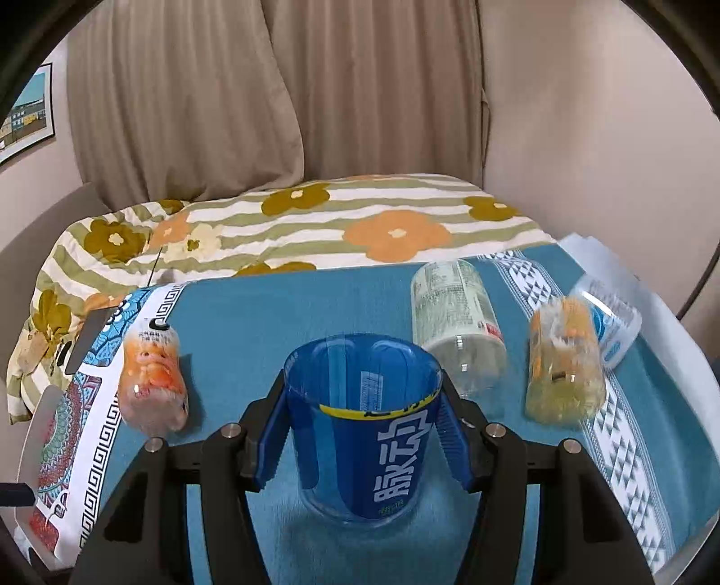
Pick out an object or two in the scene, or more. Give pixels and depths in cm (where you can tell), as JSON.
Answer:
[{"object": "pale green cup", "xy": [456, 310], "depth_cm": 16.3}, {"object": "floral bedding", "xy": [314, 224], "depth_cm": 80.8}, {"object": "yellow-orange cup", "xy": [564, 365], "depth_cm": 13.1}, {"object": "blue clear plastic cup", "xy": [365, 431]}, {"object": "white-blue cup", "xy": [612, 315]}]

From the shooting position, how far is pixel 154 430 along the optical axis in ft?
0.48

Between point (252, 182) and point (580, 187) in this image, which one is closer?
point (580, 187)

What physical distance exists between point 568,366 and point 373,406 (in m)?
0.12

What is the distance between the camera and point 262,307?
0.27 meters

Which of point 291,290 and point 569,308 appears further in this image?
point 291,290

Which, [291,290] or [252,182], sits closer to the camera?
[291,290]

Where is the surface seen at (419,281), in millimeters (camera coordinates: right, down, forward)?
(45, -20, 209)

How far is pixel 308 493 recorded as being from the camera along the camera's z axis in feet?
0.34

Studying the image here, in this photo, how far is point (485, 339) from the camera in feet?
0.48

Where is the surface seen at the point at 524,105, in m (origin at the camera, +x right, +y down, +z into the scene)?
(0.668, -0.819, 0.741)

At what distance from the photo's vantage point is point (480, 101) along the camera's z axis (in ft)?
3.17

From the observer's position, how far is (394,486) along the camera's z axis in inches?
3.71

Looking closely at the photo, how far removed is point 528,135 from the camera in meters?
0.80

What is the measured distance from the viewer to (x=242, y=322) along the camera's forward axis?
256 mm

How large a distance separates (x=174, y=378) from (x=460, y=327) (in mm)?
197

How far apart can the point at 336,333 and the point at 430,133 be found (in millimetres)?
1360

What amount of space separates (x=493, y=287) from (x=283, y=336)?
21.9cm
